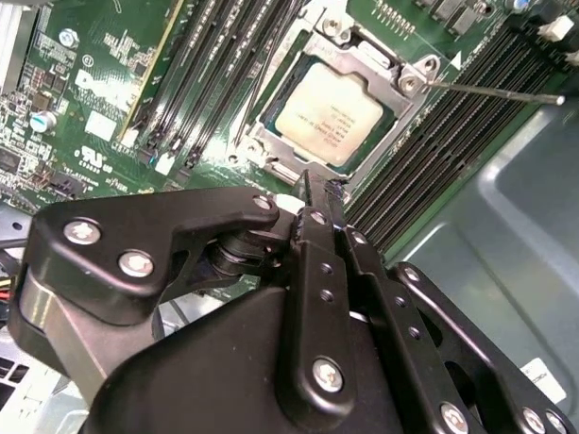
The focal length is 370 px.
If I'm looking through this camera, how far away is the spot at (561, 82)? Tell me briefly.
About 18.4 cm.
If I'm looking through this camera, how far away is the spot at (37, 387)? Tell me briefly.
About 21.0 cm.
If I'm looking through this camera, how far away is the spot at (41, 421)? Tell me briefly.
About 18.5 cm.
